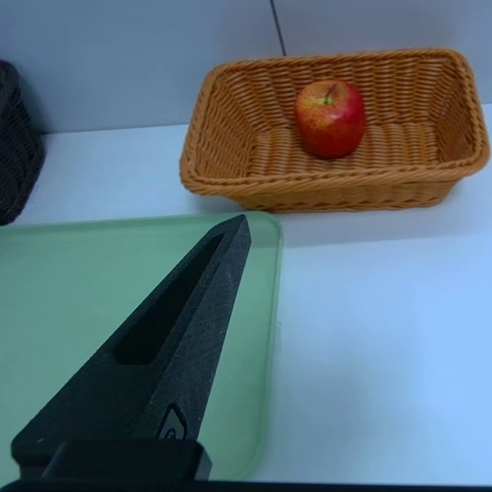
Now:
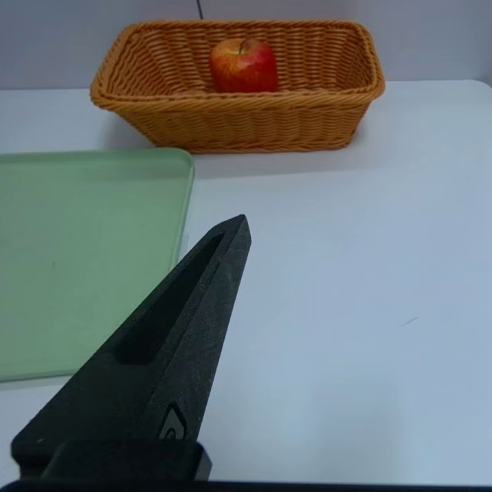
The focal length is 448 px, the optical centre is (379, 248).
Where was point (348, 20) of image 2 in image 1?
[444, 42]
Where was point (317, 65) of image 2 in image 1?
[408, 98]
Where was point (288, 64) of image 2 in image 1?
[377, 99]
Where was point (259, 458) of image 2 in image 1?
out of view
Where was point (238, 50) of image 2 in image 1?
[325, 97]
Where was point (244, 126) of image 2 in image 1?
[334, 194]
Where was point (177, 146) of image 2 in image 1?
[265, 210]
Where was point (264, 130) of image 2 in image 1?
[354, 196]
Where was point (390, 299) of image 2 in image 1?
[490, 414]
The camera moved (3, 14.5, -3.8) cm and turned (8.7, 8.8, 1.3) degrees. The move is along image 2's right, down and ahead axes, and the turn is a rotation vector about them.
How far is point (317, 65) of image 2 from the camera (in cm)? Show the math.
In image 1: (408, 98)
Lens distortion: small
With the camera's turn undone = (408, 98) rotated by (-8.7, -8.8, -1.3) degrees = (337, 171)
Shift in y = 171 - 65 = 106 px
Pixels from centre = 171 - 248 = -77 px
Depth = (focal length * move down - pixels from centre * move ahead) / shift = (448 * 14.5 - (-77) * (-3.8)) / 106 = (6496 - 292.6) / 106 = 6203.4 / 106 = 58.5 cm
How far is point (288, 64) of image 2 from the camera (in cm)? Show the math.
In image 1: (377, 99)
Lens distortion: small
With the camera's turn undone = (377, 99) rotated by (-8.7, -8.8, -1.3) degrees = (306, 171)
Shift in y = 171 - 64 = 107 px
Pixels from centre = 171 - 248 = -77 px
Depth = (focal length * move down - pixels from centre * move ahead) / shift = (448 * 14.5 - (-77) * (-3.8)) / 107 = (6496 - 292.6) / 107 = 6203.4 / 107 = 58.0 cm
